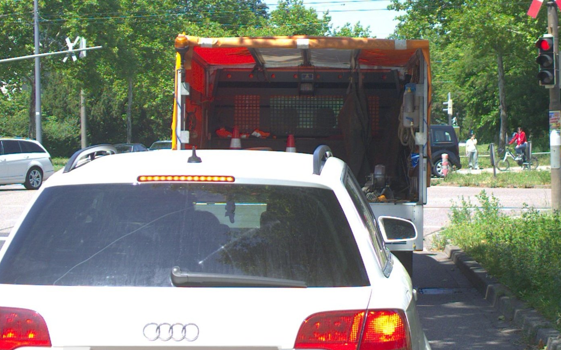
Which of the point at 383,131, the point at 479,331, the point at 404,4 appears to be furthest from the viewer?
the point at 404,4

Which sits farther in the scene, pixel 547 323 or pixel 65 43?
pixel 65 43

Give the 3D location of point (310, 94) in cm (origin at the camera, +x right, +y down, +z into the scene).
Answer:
(32, -86, 1492)

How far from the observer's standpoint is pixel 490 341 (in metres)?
10.4

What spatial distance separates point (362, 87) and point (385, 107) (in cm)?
141

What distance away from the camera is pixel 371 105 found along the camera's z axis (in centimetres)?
1352

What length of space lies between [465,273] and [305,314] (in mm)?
11167

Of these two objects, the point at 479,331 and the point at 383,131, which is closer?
the point at 479,331

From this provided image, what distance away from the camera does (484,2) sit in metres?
61.4

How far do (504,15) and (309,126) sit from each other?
155 ft

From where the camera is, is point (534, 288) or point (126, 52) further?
point (126, 52)

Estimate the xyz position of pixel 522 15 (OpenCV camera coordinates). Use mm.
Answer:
(10775, -7065, 61713)

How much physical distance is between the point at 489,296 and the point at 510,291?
999 mm

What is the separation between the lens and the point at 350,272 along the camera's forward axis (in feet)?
14.4

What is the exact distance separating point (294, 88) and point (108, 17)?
6282cm

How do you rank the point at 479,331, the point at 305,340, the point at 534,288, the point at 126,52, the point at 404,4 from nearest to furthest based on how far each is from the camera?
the point at 305,340
the point at 479,331
the point at 534,288
the point at 404,4
the point at 126,52

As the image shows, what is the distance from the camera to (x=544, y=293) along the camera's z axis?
1166cm

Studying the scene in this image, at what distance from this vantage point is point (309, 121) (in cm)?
1505

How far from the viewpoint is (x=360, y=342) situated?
14.3 ft

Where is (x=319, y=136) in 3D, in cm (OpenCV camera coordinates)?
(42, -42, 1503)

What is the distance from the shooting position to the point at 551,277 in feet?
38.4

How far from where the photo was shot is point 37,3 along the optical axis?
74.3m

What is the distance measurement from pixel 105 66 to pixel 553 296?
2727 inches
